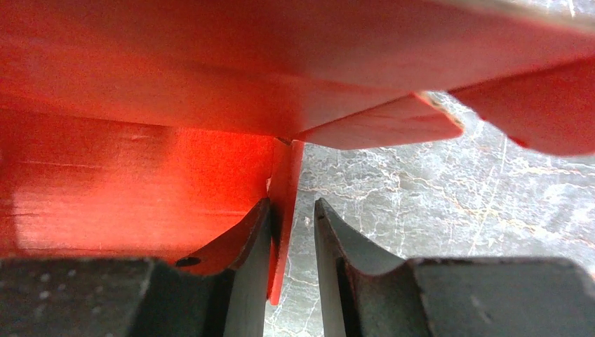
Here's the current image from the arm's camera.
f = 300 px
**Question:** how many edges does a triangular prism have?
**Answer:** a triangular prism has nine edges.

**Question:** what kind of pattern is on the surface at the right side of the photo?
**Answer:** it has a mottled grey, stone-like pattern with pale veins running through it.

**Question:** Say the depth of the point at x=411, y=231.
**Answer:** Close to 7.0 inches.

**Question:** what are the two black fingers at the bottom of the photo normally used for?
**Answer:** they're used for grasping and holding things.

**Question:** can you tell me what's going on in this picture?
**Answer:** two black gripper fingers are positioned around the edge of an open red box with its flaps sticking out, on a grey stone-like surface.

**Question:** Identify whichever of the thin red wall @ x=284, y=211 and the point at x=371, y=95 lies farther from the camera.
**Answer:** Probably the thin red wall @ x=284, y=211.

